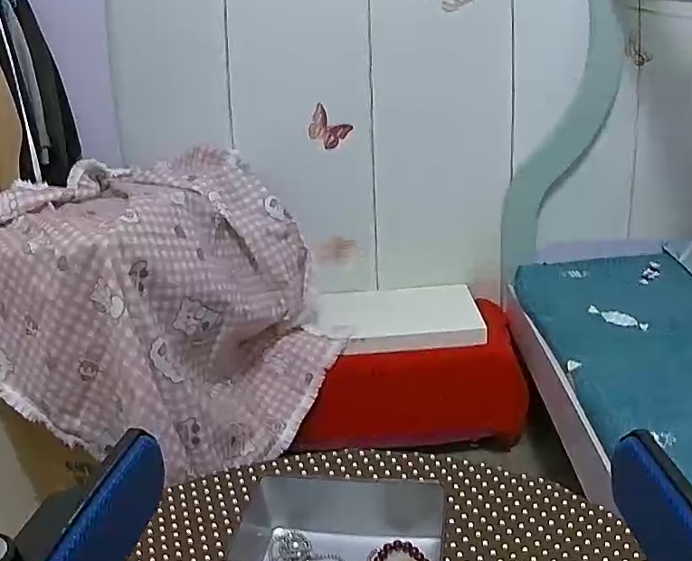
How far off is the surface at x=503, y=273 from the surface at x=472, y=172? 1 foot
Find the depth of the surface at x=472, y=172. 5 feet
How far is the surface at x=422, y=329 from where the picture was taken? 5 feet
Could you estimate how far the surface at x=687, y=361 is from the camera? 3 feet
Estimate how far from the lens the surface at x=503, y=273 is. 5 feet
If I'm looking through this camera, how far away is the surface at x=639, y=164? 5 feet
